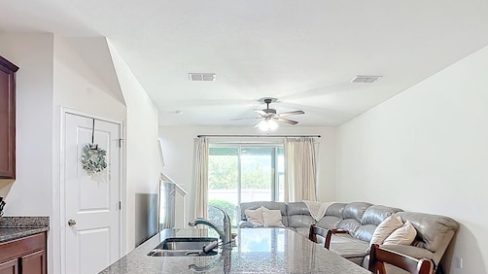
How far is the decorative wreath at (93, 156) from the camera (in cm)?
373.6
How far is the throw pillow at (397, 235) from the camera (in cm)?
406.6
